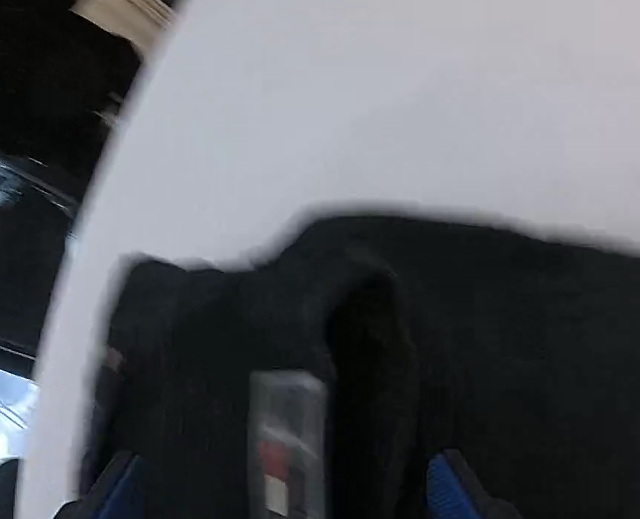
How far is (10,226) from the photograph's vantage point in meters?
1.30

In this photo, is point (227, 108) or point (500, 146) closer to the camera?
point (500, 146)

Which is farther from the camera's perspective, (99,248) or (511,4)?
(99,248)

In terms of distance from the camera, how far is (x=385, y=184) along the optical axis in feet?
0.88

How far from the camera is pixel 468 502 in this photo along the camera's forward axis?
9.0cm

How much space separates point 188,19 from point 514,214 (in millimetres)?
596

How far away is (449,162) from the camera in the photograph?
250 millimetres

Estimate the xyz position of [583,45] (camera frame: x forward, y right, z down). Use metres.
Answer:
(0.233, 0.167, -0.141)

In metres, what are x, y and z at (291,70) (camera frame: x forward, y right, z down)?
(0.380, -0.022, -0.167)

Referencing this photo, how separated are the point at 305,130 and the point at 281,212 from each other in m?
0.07

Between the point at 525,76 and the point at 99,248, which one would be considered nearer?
the point at 525,76

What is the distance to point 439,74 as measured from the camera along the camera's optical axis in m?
0.28

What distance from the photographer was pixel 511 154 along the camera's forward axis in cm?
23.1

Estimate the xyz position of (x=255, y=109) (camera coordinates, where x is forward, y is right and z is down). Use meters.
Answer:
(0.379, -0.053, -0.130)

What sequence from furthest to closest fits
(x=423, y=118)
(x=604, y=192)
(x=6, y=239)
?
(x=6, y=239), (x=423, y=118), (x=604, y=192)

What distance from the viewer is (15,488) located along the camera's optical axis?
0.35 meters

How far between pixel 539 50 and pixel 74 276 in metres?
0.46

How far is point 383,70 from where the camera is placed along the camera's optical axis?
31.6 centimetres

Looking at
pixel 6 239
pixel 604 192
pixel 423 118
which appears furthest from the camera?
pixel 6 239

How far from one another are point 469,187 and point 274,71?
0.776 feet

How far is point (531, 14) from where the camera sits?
26.7 cm

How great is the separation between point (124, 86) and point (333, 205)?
4.298 feet

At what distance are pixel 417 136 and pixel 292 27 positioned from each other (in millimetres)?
232
